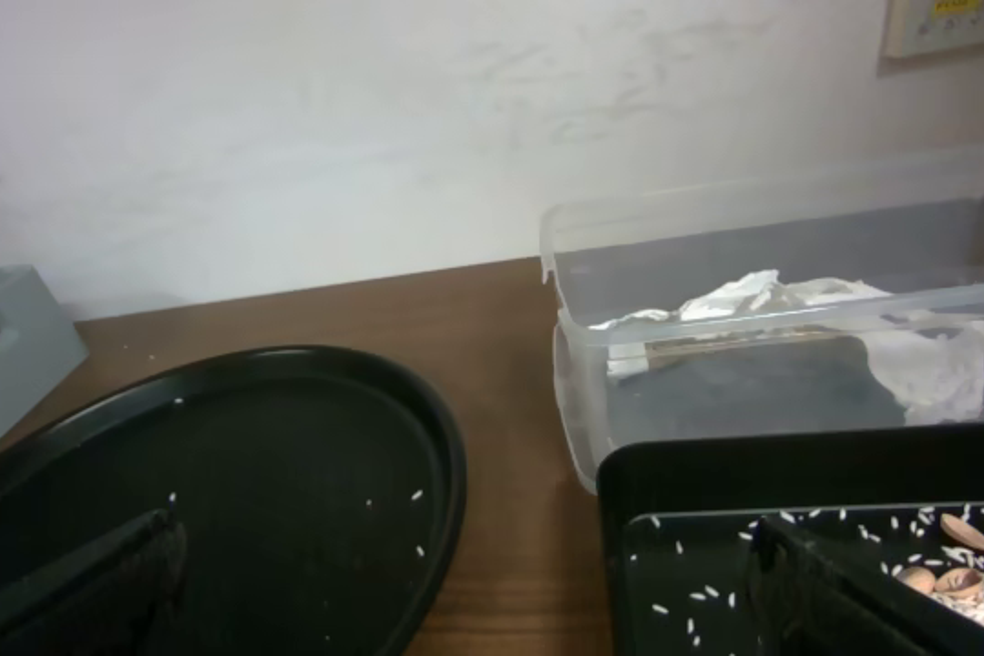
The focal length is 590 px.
how far left-right is the black tray at pixel (296,438) relative to the hand
No need to be exact.
Looks like 12 cm to the left.

At what distance from the camera does the black tray at pixel (296,438) appear? No need to be exact.
That's 41 cm.

